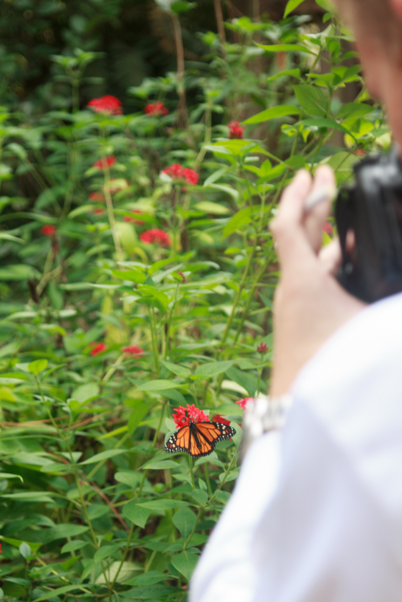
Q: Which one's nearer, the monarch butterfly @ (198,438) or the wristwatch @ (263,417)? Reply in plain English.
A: Going with the wristwatch.
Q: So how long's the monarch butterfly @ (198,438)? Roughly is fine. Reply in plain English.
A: 4 in.
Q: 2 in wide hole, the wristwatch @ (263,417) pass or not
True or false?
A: true
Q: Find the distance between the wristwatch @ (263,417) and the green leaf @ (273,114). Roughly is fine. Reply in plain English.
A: I'd say 20 in.
